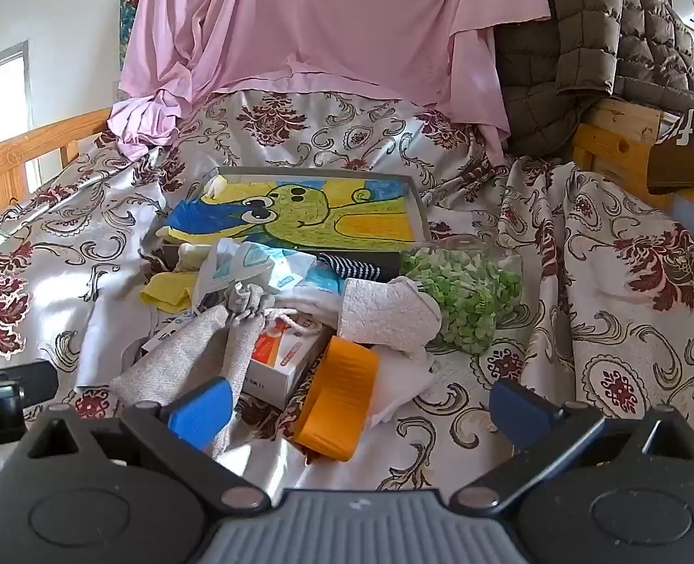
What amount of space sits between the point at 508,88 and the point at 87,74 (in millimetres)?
1397

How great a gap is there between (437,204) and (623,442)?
0.690 metres

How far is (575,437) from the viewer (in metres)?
0.071

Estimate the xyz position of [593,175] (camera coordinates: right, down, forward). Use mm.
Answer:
(409, -180, 564)

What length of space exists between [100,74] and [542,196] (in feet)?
4.769

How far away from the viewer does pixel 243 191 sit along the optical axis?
0.674 m

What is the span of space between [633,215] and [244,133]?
0.732 meters

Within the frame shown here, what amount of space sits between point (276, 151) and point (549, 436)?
761 mm

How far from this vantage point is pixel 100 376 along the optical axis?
0.285 metres

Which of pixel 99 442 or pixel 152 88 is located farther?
pixel 152 88

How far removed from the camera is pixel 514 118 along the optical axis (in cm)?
80.6

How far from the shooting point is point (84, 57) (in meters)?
1.071

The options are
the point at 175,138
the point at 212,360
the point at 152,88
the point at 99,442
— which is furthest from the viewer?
the point at 152,88

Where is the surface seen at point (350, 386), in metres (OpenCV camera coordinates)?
(0.002, 0.080, 0.300)

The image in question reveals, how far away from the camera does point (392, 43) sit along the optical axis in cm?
101.8

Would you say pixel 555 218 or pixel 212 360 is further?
pixel 555 218

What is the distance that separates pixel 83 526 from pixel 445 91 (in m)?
1.109

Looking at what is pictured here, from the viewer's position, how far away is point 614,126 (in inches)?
24.71

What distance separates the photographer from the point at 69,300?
0.347 meters

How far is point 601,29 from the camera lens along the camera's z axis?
1.835 ft

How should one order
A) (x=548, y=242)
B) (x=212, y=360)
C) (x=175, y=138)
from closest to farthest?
(x=212, y=360), (x=548, y=242), (x=175, y=138)

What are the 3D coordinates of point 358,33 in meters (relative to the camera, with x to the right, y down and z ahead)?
(0.028, -0.722, 1.008)
